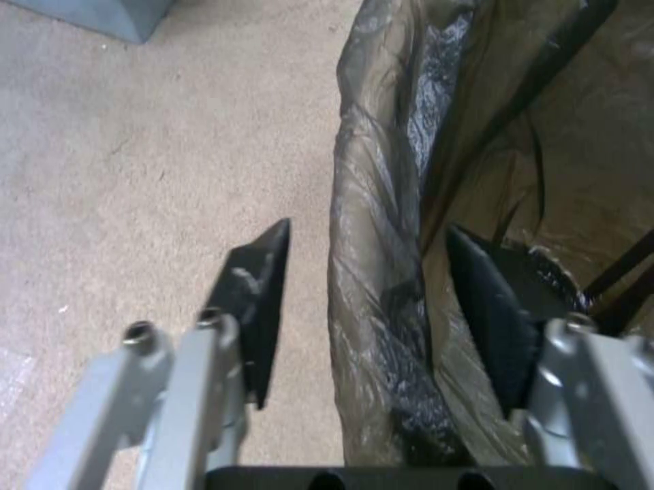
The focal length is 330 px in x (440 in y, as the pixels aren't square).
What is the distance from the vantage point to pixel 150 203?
0.393 meters

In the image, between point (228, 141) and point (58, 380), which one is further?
point (228, 141)

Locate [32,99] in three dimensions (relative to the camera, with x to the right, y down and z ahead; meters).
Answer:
(-0.402, -0.156, 0.456)

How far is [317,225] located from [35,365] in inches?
11.84

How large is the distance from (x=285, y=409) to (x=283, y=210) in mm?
161

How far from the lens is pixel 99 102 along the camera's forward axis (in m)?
0.451

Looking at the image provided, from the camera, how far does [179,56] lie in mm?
480

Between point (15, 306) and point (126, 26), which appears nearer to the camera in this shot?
point (15, 306)

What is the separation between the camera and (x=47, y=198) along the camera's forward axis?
400mm

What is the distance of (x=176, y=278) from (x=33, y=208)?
20.1 centimetres

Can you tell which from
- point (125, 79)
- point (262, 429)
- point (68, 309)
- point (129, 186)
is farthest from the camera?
point (125, 79)

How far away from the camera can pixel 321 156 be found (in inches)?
15.87

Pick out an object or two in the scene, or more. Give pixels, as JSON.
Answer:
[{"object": "dark bag", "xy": [381, 272]}]

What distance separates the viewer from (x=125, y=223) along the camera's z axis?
1.264ft

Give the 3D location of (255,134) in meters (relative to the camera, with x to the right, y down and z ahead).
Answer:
(-0.089, -0.109, 0.421)

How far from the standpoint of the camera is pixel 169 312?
34.6cm

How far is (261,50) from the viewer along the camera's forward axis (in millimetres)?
474

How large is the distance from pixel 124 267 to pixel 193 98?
19.1cm
